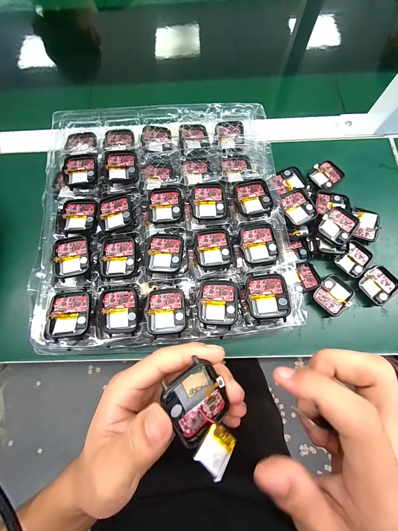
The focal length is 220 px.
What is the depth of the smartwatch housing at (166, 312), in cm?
20.9
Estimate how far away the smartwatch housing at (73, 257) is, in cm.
22.7
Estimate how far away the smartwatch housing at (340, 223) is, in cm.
25.9
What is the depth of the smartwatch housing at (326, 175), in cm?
30.1
